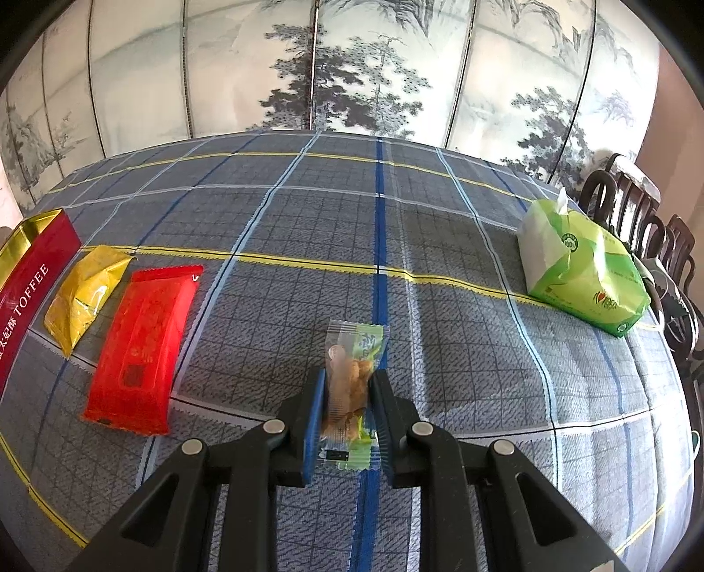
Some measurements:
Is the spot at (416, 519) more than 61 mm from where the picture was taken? yes
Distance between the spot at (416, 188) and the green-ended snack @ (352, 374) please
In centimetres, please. 24.0 cm
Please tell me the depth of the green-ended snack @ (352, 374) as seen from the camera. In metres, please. 0.112 m
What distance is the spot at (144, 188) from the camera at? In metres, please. 0.259 m
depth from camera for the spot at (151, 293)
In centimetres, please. 13.7 cm
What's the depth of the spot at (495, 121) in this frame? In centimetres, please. 70.7 cm
